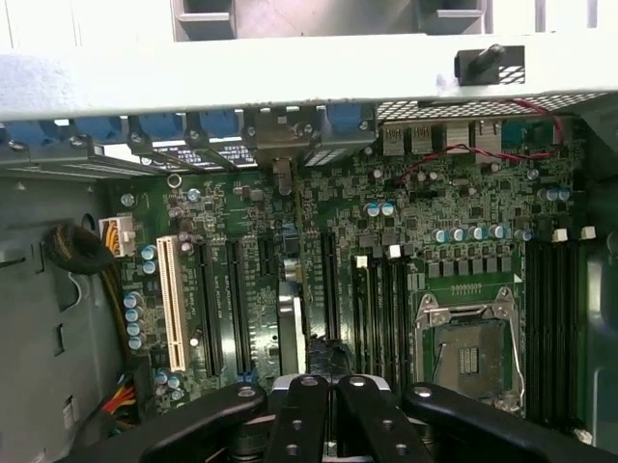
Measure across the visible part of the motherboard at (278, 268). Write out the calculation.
Real span ≈ 28.5 cm
Opposite edges: (123, 270), (542, 267)
Span in the image = √((542 - 123)² + (270 - 267)²) = 419 px
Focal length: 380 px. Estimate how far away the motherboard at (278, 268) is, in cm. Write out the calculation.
Depth = focal length × real span / span in the image = 380 × 28.5 / 419 = 25.8 cm
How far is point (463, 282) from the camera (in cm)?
26.3
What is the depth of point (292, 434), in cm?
7.9
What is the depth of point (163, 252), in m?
0.233
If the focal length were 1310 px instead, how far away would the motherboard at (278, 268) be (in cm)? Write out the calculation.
Depth = focal length × real span / span in the image = 1310 × 28.5 / 419 = 89.1 cm
